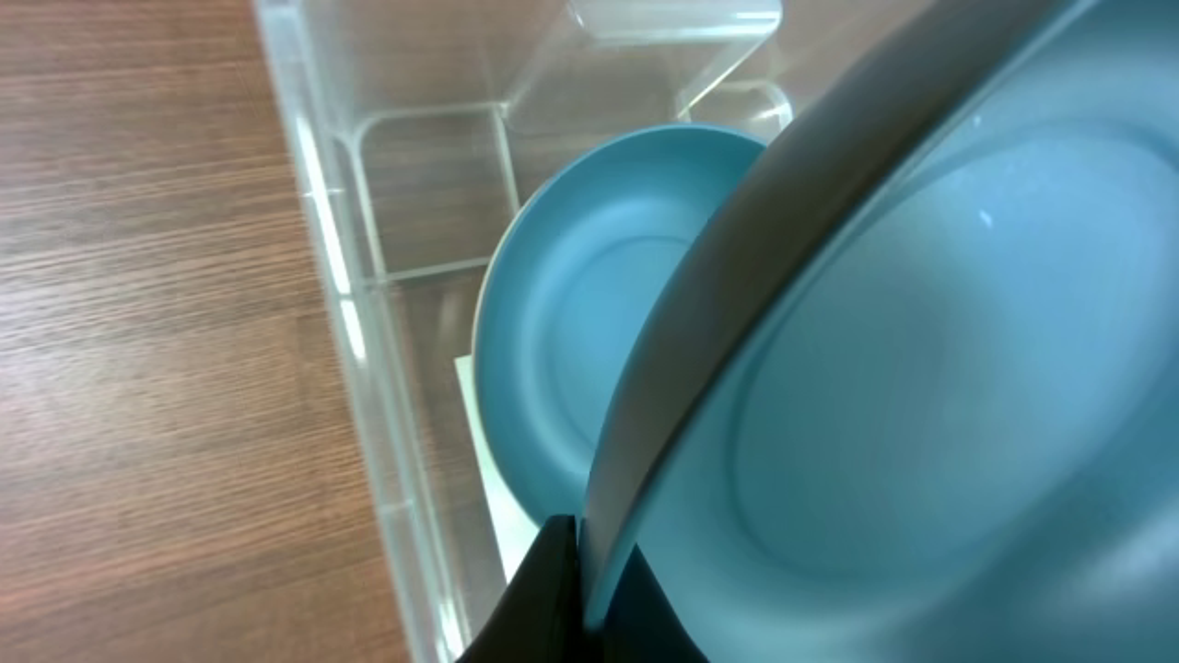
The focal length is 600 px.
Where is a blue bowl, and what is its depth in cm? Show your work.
Location: (603, 231)
Edges: (497, 463), (668, 126)
Size in the image = √((668 − 497)² + (463 − 126)²) = 378 px
Actual size ≈ 16.2 cm
Depth = focal length × actual size ÷ size in the image = 600 × 16.2 ÷ 378 = 25.7 cm
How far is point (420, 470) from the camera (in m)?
0.286
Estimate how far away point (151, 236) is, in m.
0.248
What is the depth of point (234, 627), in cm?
26.1
